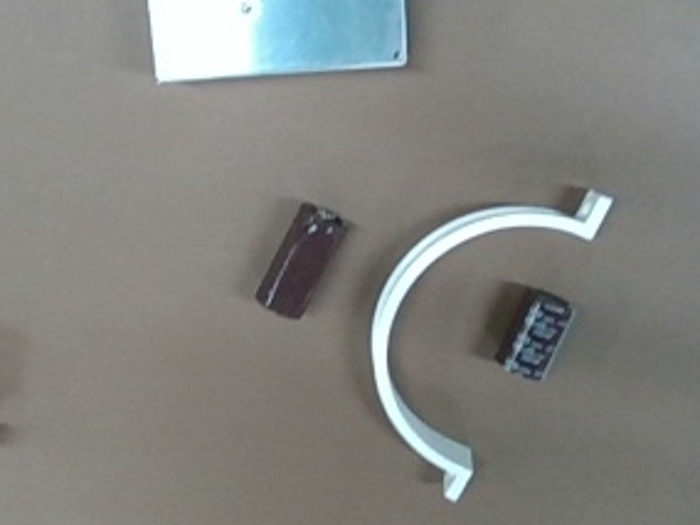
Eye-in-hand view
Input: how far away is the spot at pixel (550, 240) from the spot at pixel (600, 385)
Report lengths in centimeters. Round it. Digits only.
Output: 10
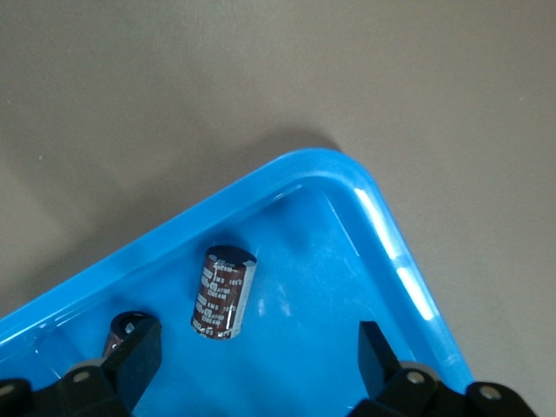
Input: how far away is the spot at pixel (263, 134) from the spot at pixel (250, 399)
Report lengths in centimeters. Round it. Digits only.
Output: 18
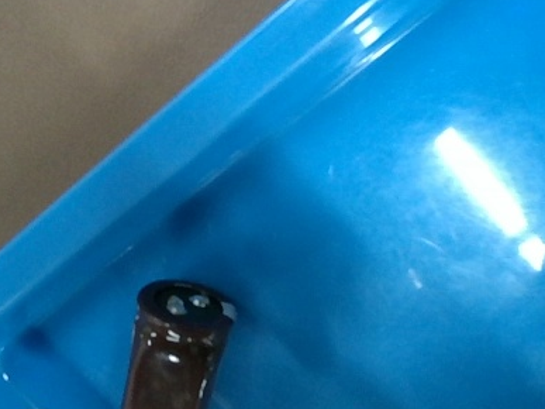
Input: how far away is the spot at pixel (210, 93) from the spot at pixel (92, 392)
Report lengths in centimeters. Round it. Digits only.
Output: 12
